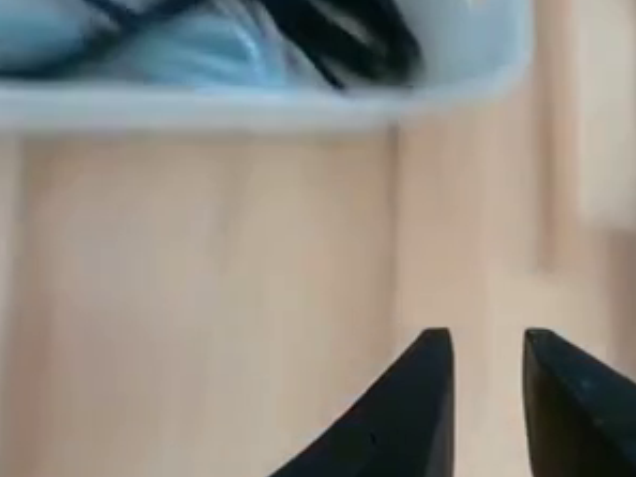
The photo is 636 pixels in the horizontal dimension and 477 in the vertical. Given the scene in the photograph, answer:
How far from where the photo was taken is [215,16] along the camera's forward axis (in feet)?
0.83

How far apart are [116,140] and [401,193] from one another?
112mm

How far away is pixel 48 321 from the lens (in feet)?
0.82

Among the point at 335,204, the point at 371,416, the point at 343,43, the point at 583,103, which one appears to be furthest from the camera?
the point at 583,103

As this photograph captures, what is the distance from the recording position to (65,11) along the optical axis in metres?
0.26

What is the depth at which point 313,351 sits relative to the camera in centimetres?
28.1

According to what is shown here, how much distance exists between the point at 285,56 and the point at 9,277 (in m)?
0.12

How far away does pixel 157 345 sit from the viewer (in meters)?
0.26

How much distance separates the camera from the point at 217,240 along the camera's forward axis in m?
0.27

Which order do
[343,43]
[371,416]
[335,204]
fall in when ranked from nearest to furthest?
[371,416] < [343,43] < [335,204]

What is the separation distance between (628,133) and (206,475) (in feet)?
0.83

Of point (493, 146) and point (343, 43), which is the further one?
point (493, 146)

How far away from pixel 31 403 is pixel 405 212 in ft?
0.50

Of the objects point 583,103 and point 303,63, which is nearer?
point 303,63

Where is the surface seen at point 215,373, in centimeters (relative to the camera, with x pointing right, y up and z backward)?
(-3.7, -5.0, -26.6)

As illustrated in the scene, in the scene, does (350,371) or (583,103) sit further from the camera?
(583,103)

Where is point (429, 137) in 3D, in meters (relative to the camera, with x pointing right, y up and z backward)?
(0.049, 0.044, -0.302)

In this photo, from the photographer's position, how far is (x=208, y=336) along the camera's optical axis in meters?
0.27

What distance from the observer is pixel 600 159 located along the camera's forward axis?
329mm

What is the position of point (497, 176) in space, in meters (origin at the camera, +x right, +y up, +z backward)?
(0.082, 0.028, -0.310)

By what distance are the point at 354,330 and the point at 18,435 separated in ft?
0.40

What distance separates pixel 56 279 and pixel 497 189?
7.16 inches

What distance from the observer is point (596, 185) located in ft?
1.07
